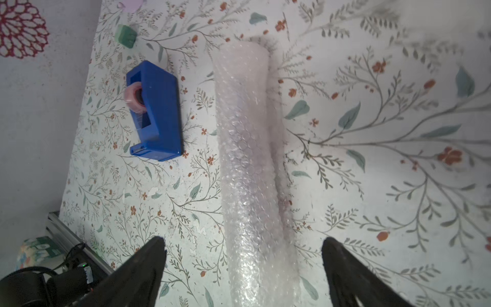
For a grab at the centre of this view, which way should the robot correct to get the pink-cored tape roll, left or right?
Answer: left
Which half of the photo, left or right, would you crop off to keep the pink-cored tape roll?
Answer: right
